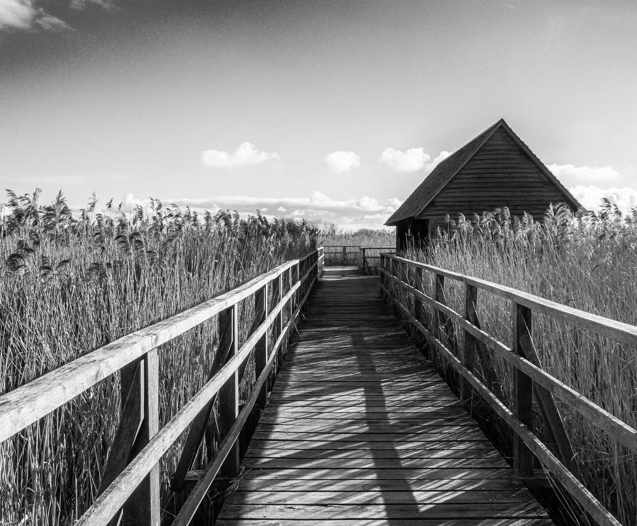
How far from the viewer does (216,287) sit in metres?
5.29

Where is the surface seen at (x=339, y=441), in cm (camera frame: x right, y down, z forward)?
(16, 135, 361)

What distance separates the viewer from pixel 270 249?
7.56m

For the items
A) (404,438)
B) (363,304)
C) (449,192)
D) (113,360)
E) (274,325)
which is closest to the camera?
(113,360)

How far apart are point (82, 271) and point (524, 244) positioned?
253 inches

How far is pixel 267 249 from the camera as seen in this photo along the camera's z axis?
7.78 meters

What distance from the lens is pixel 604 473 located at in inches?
98.2

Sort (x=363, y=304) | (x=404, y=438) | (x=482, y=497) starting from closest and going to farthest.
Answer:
(x=482, y=497), (x=404, y=438), (x=363, y=304)

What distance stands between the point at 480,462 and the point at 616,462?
1148 mm

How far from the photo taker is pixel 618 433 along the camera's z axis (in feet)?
5.80

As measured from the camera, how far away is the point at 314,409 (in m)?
4.29

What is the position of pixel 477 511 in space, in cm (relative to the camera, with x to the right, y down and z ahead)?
(89, 140, 265)

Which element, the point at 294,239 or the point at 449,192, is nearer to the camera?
the point at 294,239

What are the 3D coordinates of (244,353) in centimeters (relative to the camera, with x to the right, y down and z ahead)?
(-49, 60, 319)

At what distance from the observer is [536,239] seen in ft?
25.2

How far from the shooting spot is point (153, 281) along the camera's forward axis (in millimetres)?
4850

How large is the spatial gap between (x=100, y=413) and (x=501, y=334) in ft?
11.2

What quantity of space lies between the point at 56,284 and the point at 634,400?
4.74 meters

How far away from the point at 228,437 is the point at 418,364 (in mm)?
3479

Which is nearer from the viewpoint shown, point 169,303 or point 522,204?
point 169,303

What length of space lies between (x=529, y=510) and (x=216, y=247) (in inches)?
215

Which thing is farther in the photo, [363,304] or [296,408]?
[363,304]

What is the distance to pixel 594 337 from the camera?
10.7 ft
